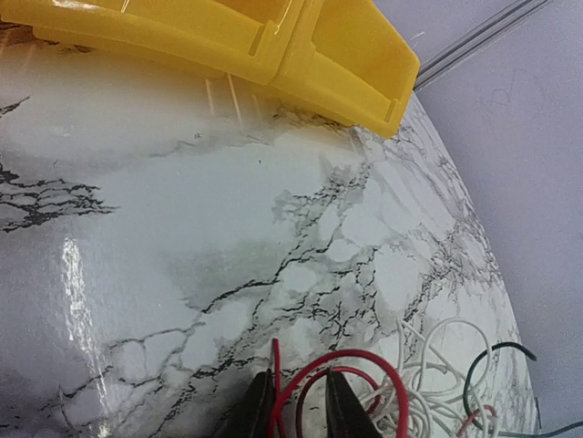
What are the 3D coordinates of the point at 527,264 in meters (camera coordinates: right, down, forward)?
(0.429, 0.072, 0.458)

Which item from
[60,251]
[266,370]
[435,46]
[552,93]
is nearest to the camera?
[60,251]

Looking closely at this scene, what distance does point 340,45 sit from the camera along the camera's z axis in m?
0.240

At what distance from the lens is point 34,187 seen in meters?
0.072

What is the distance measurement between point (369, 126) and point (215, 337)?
165mm

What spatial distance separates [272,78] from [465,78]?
1.958 feet

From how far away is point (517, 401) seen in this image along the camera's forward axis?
11.89 inches

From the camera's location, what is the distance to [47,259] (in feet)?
0.225

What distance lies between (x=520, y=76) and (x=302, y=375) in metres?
0.663

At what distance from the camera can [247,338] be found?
0.104 m

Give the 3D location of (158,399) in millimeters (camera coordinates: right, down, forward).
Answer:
(-41, 51, 74)

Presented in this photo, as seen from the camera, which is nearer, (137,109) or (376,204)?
(137,109)

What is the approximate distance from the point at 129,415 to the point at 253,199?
99mm

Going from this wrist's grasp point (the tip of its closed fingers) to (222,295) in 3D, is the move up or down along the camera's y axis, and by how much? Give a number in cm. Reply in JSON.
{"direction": "up", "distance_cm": 2.8}

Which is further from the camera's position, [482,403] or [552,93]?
[552,93]

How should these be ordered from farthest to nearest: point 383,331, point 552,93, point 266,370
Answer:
point 552,93 > point 383,331 > point 266,370

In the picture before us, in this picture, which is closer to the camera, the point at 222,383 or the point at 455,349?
the point at 222,383

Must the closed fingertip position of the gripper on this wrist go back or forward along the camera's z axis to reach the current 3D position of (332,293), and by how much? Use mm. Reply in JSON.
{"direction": "forward", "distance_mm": 51}

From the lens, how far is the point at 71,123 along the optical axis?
0.088 meters

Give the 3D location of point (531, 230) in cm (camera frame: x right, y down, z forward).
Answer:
(43.4, 1.0, 45.7)

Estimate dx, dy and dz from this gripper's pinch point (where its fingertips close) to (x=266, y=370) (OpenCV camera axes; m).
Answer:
(-0.012, -0.001, 0.010)

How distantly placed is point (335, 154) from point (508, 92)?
525 millimetres

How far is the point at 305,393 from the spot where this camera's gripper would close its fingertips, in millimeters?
20

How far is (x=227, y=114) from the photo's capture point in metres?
0.148

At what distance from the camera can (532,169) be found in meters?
0.453

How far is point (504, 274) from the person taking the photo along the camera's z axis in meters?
0.486
